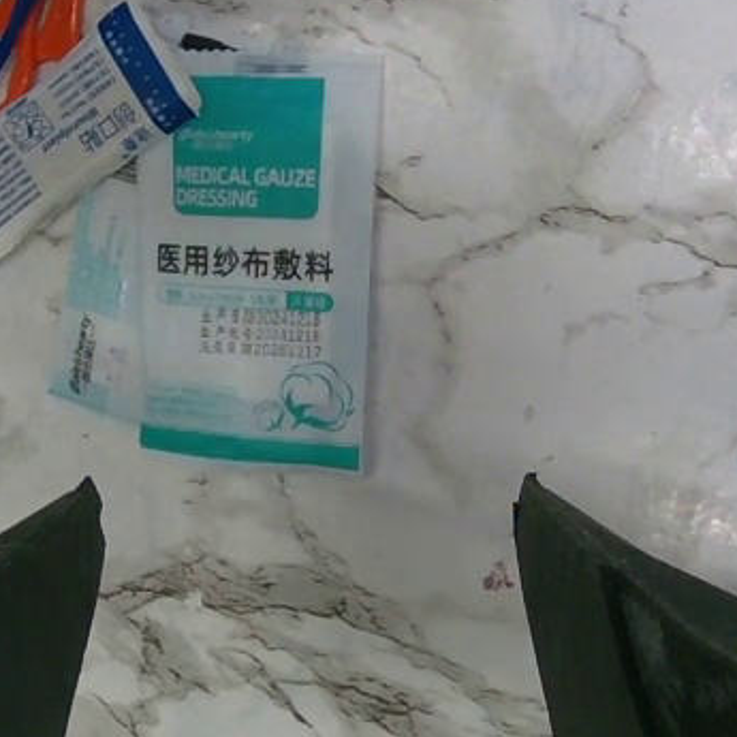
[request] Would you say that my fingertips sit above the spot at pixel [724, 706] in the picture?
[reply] yes
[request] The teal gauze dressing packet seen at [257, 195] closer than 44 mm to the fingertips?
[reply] no
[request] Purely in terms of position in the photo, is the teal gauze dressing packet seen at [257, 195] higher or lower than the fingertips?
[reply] higher
